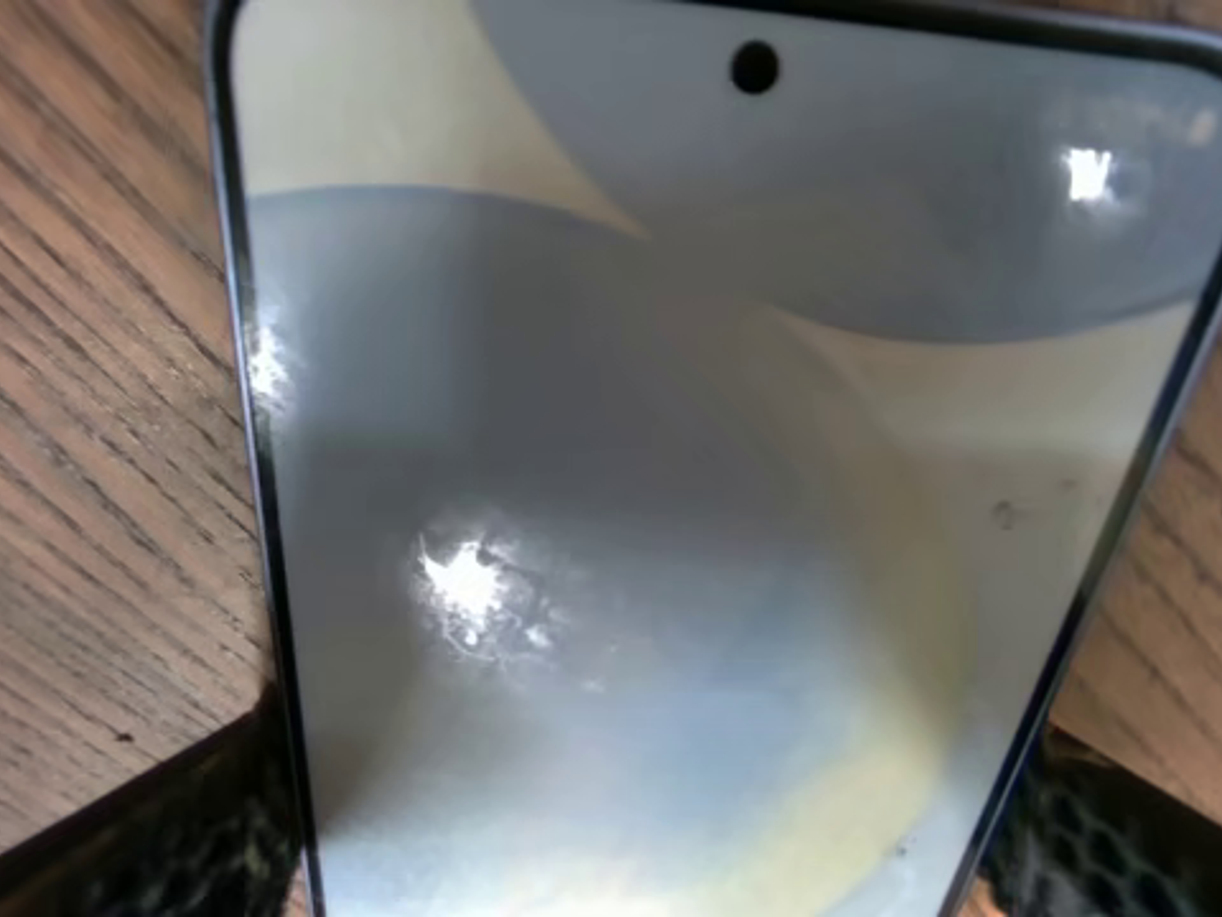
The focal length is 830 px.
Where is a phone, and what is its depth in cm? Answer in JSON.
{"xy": [734, 284], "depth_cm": 6.5}
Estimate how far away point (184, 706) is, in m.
0.095
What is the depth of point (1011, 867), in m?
0.090
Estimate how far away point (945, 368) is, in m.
0.068
